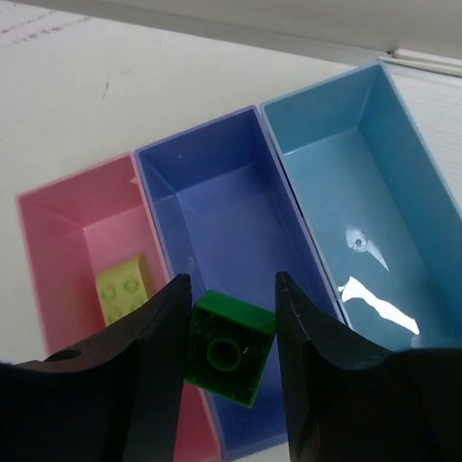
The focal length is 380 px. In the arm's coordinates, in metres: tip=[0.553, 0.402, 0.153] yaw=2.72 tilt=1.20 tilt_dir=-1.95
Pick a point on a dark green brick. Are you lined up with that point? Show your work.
Dark green brick: at (231, 331)
Spot straight below the gripper: (257, 314)
Error right in the picture ≈ 0.000 m
Error up in the picture ≈ -0.019 m
Picture right, in the arm's axes = (cos(yaw), sin(yaw)) = (cos(2.72), sin(2.72)) = (-0.912, 0.409)
Picture up, in the arm's axes = (-sin(yaw), cos(yaw)) = (-0.409, -0.912)
Move = error right × picture right + error up × picture up = 0.000 × (-0.912, 0.409) + (-0.019) × (-0.409, -0.912) = (0.008, 0.017) m
New position = tip + move = (0.553, 0.402) + (0.008, 0.017) = (0.561, 0.419) m
Distance to move = √(0.008² + 0.017²) = 0.019 m
Lined up (within 0.02 m)? 0.019 < 0.02, so yes
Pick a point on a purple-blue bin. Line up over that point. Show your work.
Purple-blue bin: at (227, 217)
Spot straight below the gripper: (257, 314)
Error right in the picture ≈ -0.020 m
Error up in the picture ≈ 0.068 m
Picture right, in the arm's axes = (cos(yaw), sin(yaw)) = (cos(2.72), sin(2.72)) = (-0.912, 0.409)
Picture up, in the arm's axes = (-sin(yaw), cos(yaw)) = (-0.409, -0.912)
Move = error right × picture right + error up × picture up = -0.020 × (-0.912, 0.409) + 0.068 × (-0.409, -0.912) = (-0.010, -0.070) m
New position = tip + move = (0.553, 0.402) + (-0.010, -0.070) = (0.543, 0.332) m
Distance to move = √((-0.010)² + (-0.070)²) = 0.071 m
Lined up before the move (within 0.02 m)? 0.071 ≥ 0.02, so no
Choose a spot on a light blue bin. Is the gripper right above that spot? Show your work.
Light blue bin: at (415, 284)
Spot straight below the gripper: (257, 314)
Error right in the picture ≈ 0.101 m
Error up in the picture ≈ 0.017 m
Picture right, in the arm's axes = (cos(yaw), sin(yaw)) = (cos(2.72), sin(2.72)) = (-0.912, 0.409)
Picture up, in the arm's axes = (-sin(yaw), cos(yaw)) = (-0.409, -0.912)
Move = error right × picture right + error up × picture up = 0.101 × (-0.912, 0.409) + 0.017 × (-0.409, -0.912) = (-0.099, 0.026) m
New position = tip + move = (0.553, 0.402) + (-0.099, 0.026) = (0.454, 0.428) m
Distance to move = √((-0.099)² + 0.026²) = 0.102 m
Lined up (within 0.02 m)? 0.102 ≥ 0.02, so no
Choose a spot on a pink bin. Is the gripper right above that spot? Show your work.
Pink bin: at (86, 221)
Spot straight below the gripper: (257, 314)
Error right in the picture ≈ -0.122 m
Error up in the picture ≈ 0.066 m
Picture right, in the arm's axes = (cos(yaw), sin(yaw)) = (cos(2.72), sin(2.72)) = (-0.912, 0.409)
Picture up, in the arm's axes = (-sin(yaw), cos(yaw)) = (-0.409, -0.912)
Move = error right × picture right + error up × picture up = -0.122 × (-0.912, 0.409) + 0.066 × (-0.409, -0.912) = (0.084, -0.110) m
New position = tip + move = (0.553, 0.402) + (0.084, -0.110) = (0.637, 0.292) m
Distance to move = √(0.084² + (-0.110)²) = 0.138 m
Lined up (within 0.02 m)? 0.138 ≥ 0.02, so no
